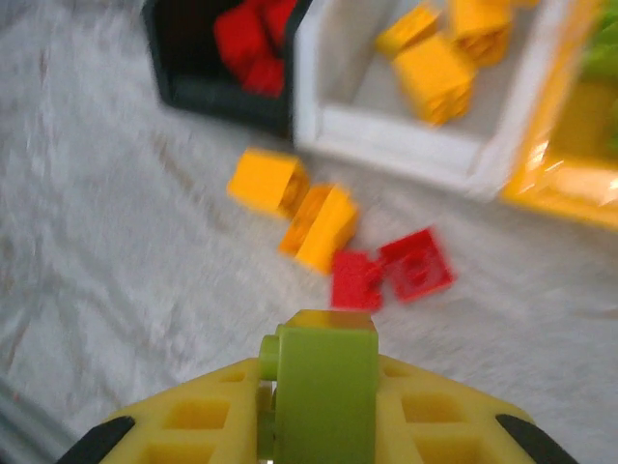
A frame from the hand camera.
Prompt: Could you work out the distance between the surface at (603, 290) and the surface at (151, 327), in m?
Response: 0.273m.

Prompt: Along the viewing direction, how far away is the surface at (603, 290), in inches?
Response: 7.5in.

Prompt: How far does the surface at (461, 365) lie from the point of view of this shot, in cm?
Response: 20.0cm.

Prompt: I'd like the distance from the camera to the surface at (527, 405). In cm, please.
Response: 18.6cm.

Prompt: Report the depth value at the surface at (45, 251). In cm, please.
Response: 31.3cm.

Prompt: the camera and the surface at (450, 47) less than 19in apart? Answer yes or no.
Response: Yes.

